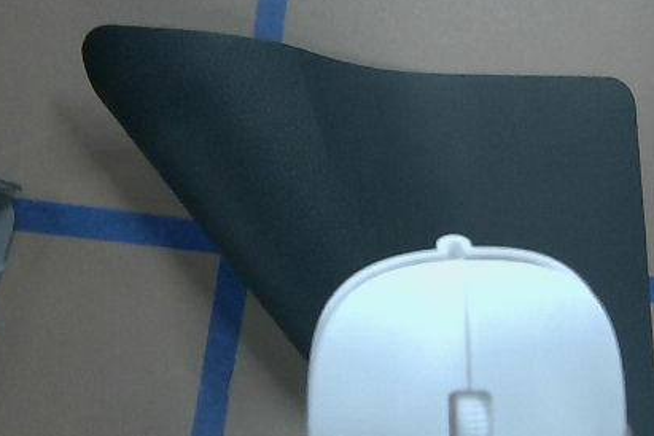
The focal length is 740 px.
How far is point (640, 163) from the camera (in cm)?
29.0
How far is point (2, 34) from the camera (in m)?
0.23
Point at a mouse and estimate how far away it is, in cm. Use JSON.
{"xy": [467, 374], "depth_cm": 12.7}
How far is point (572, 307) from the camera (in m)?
0.14
